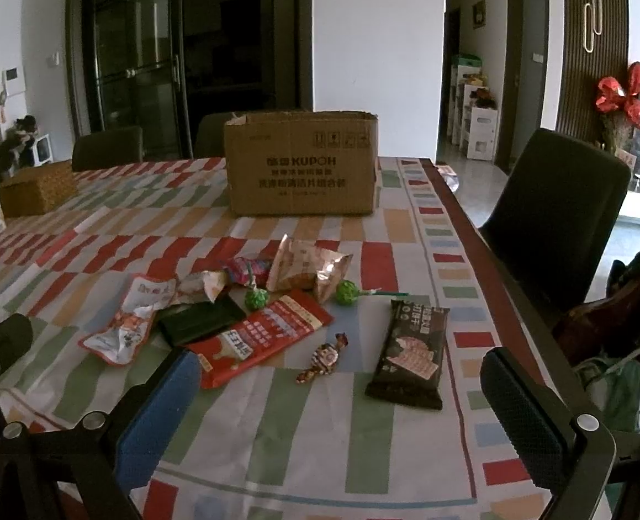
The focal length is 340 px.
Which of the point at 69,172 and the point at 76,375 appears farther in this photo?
the point at 69,172

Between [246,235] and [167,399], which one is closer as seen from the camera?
[167,399]

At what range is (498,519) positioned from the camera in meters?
0.151

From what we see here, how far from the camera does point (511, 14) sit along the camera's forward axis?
2364 mm

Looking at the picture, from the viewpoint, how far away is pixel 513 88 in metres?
2.804

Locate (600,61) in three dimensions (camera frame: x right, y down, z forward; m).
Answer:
(2.075, -1.475, 1.555)

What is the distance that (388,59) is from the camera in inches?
52.59

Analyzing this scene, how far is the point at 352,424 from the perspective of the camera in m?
0.238

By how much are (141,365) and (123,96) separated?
6.694 feet

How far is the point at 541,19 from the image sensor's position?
78.88 inches

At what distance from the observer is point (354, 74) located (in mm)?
1394

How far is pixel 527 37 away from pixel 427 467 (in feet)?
12.252

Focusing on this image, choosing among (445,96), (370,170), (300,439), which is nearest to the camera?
(300,439)

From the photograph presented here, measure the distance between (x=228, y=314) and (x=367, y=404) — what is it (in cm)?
16.8

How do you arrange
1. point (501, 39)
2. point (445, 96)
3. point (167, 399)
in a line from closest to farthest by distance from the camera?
point (167, 399) → point (501, 39) → point (445, 96)

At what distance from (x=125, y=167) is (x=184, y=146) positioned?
3.240 feet

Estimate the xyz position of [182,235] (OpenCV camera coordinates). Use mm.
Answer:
(-217, -37, 505)

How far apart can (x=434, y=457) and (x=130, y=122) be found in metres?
2.222

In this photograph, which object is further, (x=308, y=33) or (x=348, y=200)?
(x=308, y=33)

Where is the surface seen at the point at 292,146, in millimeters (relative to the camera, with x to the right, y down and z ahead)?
(-42, -167, 481)

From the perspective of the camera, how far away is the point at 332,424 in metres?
0.239

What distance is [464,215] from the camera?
536mm

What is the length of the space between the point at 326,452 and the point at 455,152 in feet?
13.091
